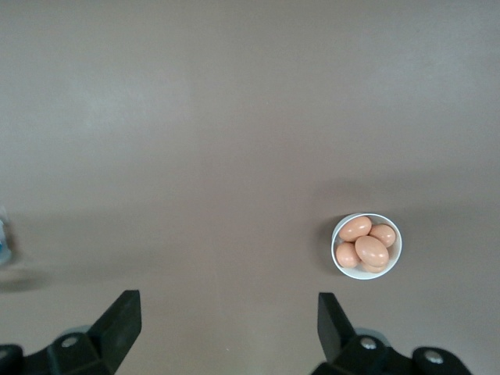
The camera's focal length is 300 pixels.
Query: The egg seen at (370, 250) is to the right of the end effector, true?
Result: Yes
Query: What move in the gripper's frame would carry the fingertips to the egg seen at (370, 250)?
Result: Right by 20.4 centimeters, then down by 7.6 centimeters, then forward by 31.0 centimeters
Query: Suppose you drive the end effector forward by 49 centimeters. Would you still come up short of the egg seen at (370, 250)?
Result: No
